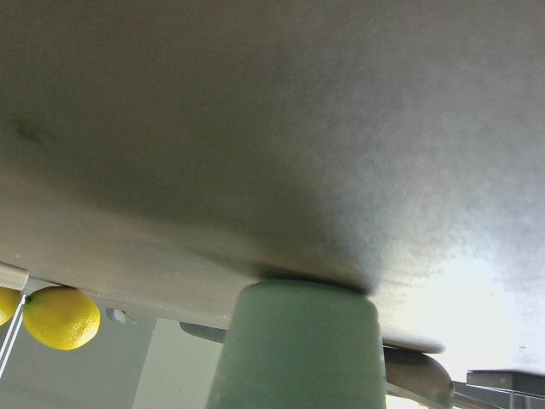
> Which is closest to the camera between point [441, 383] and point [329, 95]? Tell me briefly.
That's point [329, 95].
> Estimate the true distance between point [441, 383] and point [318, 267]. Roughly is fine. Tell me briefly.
Roughly 326 mm in a straight line.
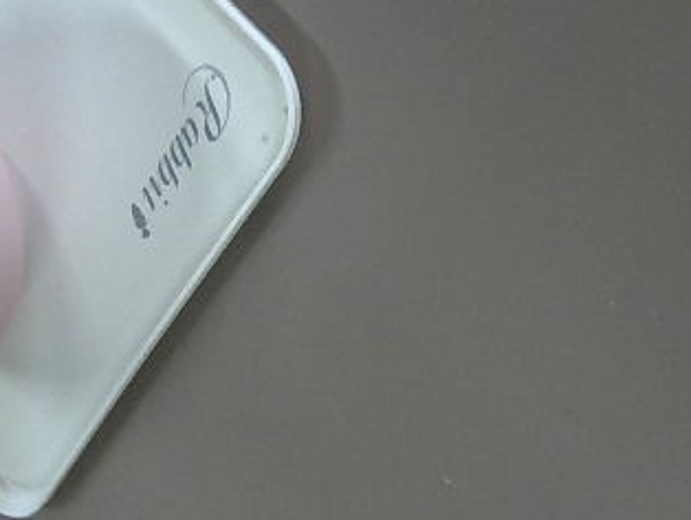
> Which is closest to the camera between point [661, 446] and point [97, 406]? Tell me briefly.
That's point [661, 446].
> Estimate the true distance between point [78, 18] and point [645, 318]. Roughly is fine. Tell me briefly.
Roughly 280 mm in a straight line.
